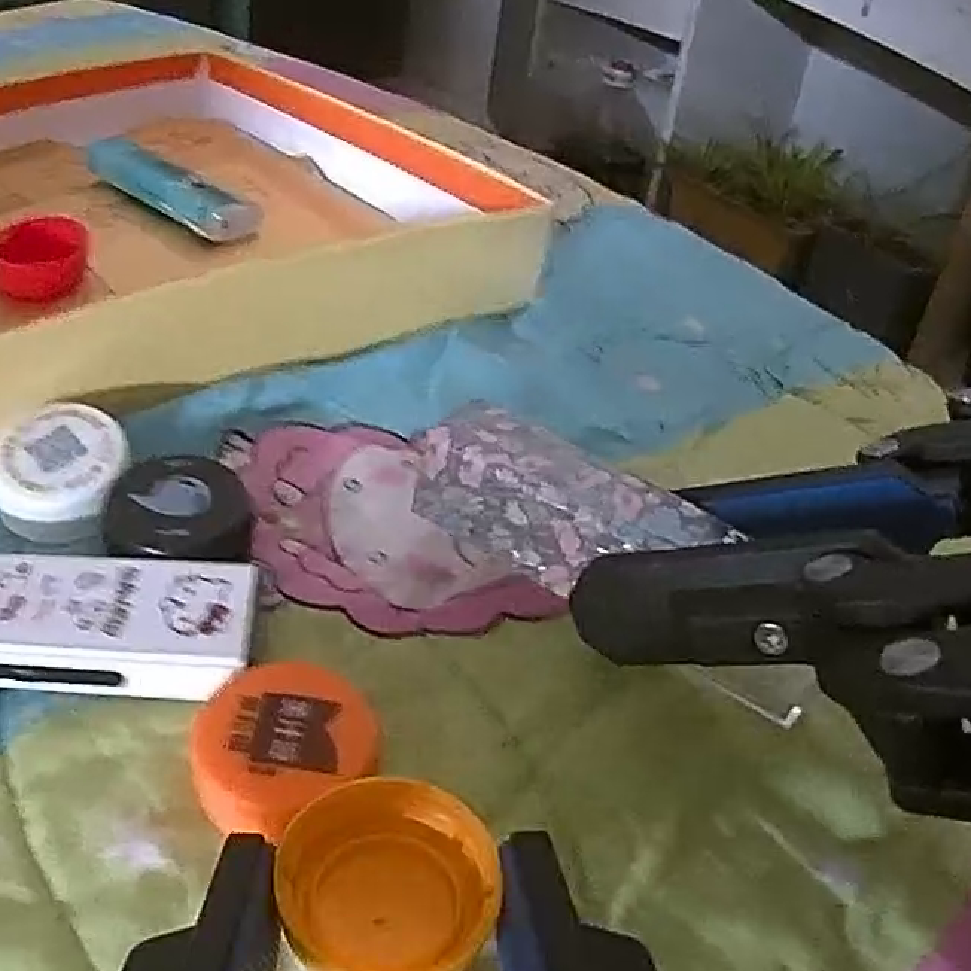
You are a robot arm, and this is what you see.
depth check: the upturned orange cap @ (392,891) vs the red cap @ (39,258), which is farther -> Of the upturned orange cap @ (392,891) and the red cap @ (39,258), the one farther from the camera is the red cap.
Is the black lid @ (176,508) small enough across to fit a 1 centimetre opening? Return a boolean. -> false
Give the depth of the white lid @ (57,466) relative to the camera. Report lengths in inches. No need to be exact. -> In this image, the depth of the white lid @ (57,466) is roughly 7 inches.
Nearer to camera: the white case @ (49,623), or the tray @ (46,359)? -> For the white case @ (49,623) versus the tray @ (46,359), closer to the camera is the white case.
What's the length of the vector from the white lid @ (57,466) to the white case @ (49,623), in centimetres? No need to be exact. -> The segment joining the white lid @ (57,466) and the white case @ (49,623) has a length of 4 centimetres.
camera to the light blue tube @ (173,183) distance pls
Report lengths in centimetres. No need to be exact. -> Measured from the camera, the light blue tube @ (173,183) is 27 centimetres away.
